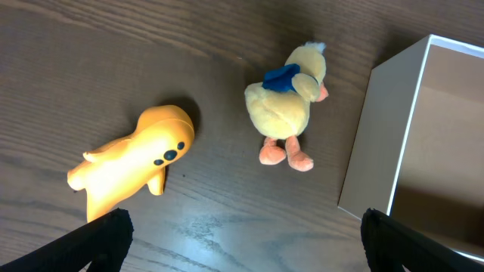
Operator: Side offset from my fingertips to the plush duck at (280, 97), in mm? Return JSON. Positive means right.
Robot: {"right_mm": 38}
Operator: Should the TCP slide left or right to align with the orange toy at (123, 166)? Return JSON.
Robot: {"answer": "left"}
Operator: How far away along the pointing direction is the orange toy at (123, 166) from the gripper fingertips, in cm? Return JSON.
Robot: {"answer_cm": 13.6}
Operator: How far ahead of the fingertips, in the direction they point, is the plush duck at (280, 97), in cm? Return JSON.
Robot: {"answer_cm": 17.7}
